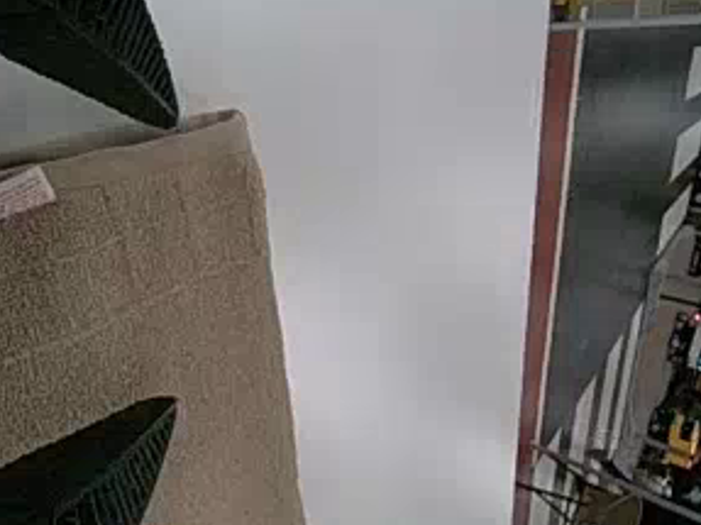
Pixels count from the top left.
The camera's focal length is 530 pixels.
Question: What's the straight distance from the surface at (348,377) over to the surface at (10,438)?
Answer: Looks like 202 millimeters.

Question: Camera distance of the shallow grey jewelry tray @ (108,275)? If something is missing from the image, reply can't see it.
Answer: can't see it

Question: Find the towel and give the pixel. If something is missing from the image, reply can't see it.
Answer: (174,264)

